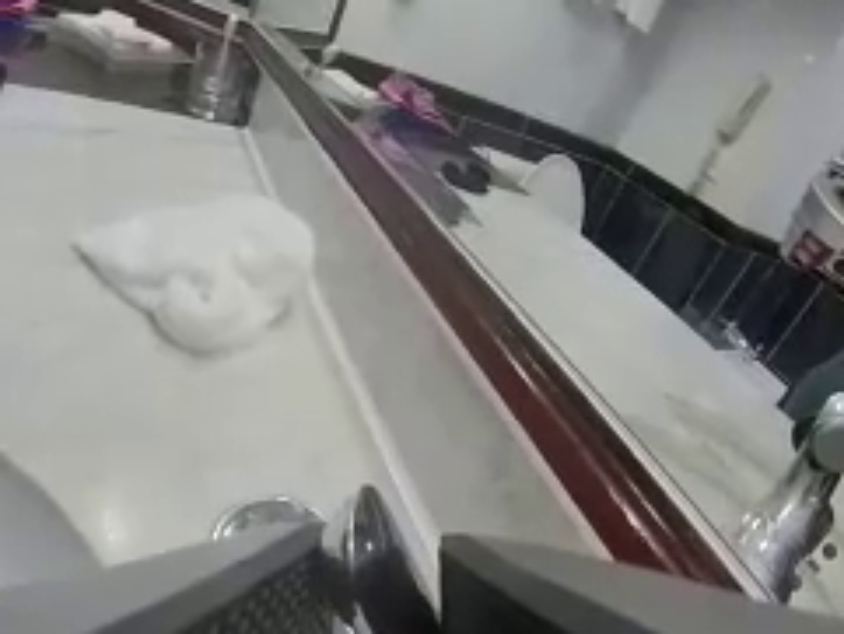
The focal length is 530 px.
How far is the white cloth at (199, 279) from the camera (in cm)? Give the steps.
Actual size ~ 13.8 cm
Edges: (120, 294), (309, 260)
Apparent size = sqrt((309 - 120)**2 + (294 - 260)**2) = 192 px
Depth = focal length * actual size / apparent size = 530 * 13.8 / 192 = 38.1 cm
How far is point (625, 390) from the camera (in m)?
0.510
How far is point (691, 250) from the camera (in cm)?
156.7
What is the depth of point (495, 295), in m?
0.262
